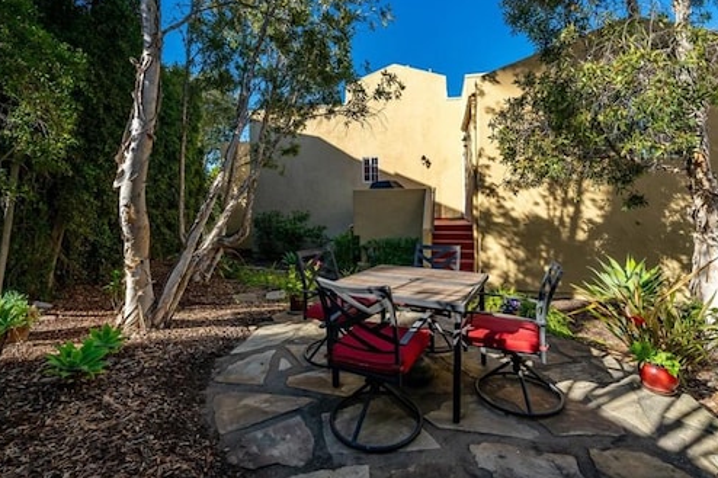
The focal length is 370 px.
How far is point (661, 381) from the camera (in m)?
2.979
